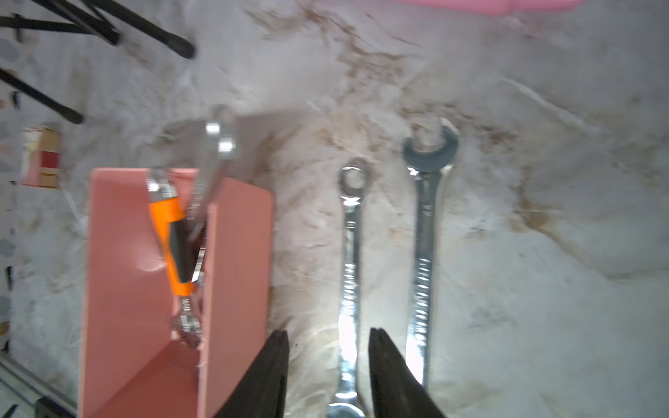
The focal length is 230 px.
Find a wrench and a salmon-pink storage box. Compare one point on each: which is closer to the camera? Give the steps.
Wrench: pixel (428, 166), depth ≈ 18.8 cm
Salmon-pink storage box: pixel (145, 376), depth ≈ 26.1 cm
Compare the depths: 18.8 < 26.1
Closer: wrench
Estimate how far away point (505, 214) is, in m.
0.170
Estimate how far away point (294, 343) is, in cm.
23.3
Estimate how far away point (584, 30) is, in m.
0.155
